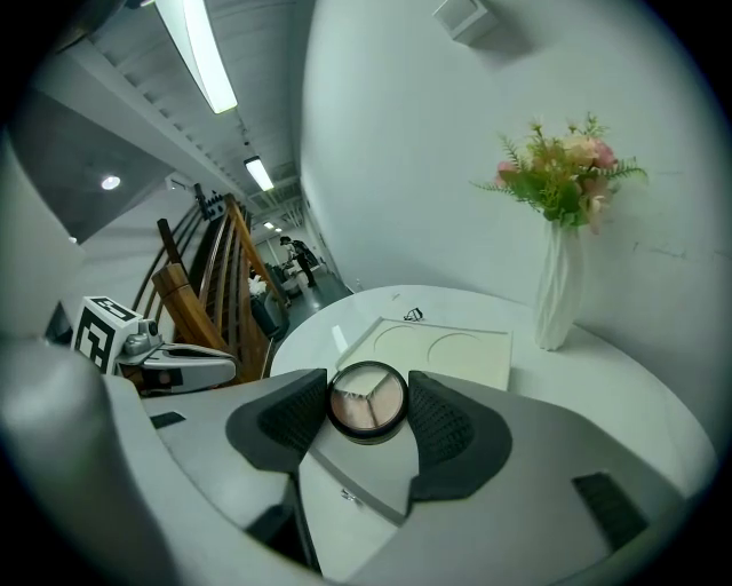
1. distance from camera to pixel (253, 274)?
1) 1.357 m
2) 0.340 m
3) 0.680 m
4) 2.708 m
4) 2.708 m
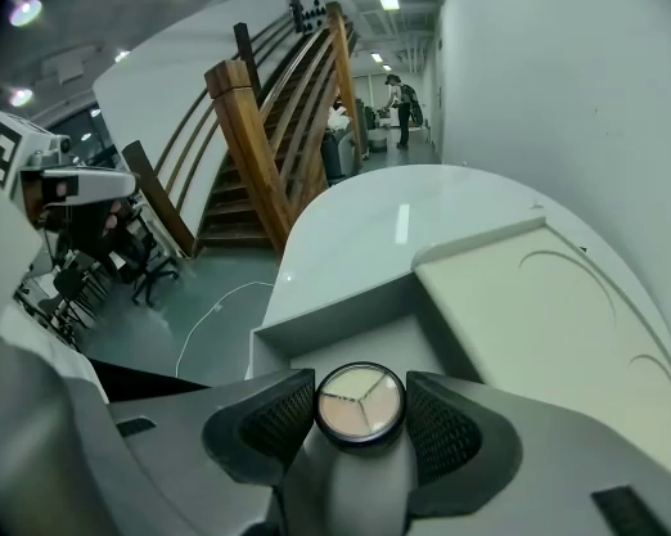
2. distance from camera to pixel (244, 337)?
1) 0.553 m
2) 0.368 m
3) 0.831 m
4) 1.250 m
4) 1.250 m
